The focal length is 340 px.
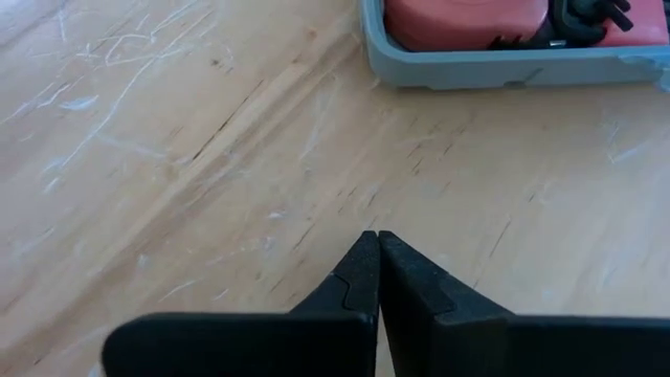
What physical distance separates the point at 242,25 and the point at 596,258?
163 millimetres

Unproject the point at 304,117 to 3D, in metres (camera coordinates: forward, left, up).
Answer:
(0.131, 0.013, 0.029)

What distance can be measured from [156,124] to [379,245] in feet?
0.314

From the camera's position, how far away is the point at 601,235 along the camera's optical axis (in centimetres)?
12.2

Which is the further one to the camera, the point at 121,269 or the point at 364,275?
the point at 121,269

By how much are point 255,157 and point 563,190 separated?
4.55 inches

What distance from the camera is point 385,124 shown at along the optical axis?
132mm

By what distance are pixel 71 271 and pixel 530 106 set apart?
179 mm

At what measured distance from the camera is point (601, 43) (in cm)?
12.6

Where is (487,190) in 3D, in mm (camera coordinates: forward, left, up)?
(125, -55, 1)

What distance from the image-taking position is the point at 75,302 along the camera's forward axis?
10.8cm

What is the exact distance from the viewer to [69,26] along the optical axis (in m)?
0.137

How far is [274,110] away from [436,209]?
0.234 ft

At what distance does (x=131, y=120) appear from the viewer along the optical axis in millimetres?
127

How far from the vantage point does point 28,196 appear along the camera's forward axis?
117mm

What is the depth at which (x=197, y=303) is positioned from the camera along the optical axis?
0.110 meters

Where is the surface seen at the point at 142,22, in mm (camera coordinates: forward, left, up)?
(139, 81, 70)

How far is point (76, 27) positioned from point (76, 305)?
110 mm

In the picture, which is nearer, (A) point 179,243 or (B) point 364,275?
(B) point 364,275

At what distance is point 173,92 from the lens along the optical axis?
5.17 inches

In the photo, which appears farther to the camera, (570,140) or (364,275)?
(570,140)
